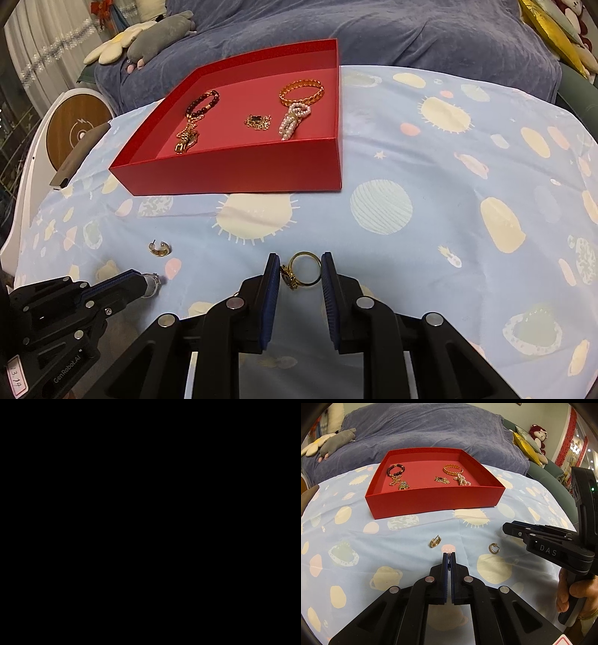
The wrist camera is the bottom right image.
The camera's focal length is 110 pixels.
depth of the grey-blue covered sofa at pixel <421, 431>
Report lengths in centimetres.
72.0
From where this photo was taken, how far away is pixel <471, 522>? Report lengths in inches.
7.3
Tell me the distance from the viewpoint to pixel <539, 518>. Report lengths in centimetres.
25.2
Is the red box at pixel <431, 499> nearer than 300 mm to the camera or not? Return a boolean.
True
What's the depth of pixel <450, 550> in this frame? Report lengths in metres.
0.156
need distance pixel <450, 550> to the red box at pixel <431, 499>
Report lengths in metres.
0.080
